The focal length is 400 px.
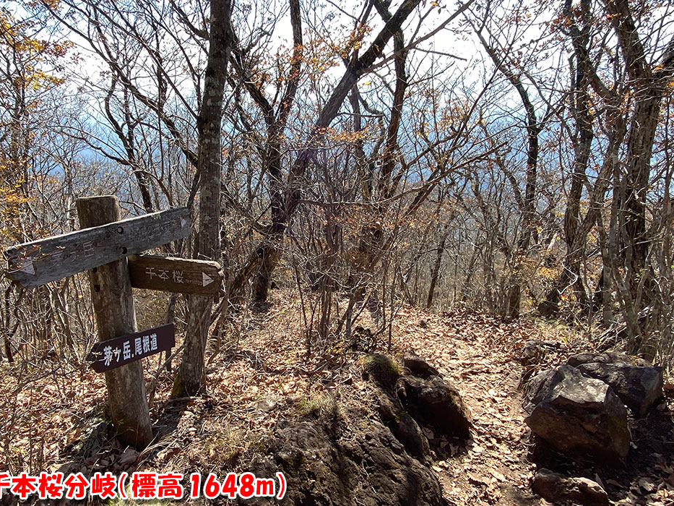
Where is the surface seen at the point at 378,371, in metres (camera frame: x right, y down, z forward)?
(0.47, 1.36, 4.60)

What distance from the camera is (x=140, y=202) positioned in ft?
23.5

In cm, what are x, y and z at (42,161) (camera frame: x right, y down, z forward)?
(-398, -124, 543)

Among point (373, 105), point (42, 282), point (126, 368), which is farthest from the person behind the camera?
point (373, 105)

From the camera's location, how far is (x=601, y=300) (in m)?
7.28

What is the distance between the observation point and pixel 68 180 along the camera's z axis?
18.9 feet

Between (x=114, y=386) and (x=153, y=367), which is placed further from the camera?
(x=153, y=367)

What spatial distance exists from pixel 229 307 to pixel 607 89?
6.61 m

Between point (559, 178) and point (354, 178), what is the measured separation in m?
5.28

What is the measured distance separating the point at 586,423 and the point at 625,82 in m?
4.30

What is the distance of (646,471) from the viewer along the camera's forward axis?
3666mm

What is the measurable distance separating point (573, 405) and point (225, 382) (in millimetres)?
3508

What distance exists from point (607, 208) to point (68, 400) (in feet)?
24.9

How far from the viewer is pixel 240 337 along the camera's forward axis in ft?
19.7

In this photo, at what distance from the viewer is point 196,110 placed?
6217 mm

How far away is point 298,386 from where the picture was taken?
4.29m

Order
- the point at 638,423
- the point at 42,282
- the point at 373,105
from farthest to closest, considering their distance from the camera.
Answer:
the point at 373,105, the point at 638,423, the point at 42,282

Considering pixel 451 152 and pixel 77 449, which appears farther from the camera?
pixel 451 152

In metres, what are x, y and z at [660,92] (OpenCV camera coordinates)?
(3.93, -1.95, 4.84)

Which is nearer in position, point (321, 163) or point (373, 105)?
point (321, 163)

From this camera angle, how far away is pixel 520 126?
232 inches

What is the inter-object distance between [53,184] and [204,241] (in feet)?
12.7

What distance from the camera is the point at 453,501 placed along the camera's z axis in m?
3.60
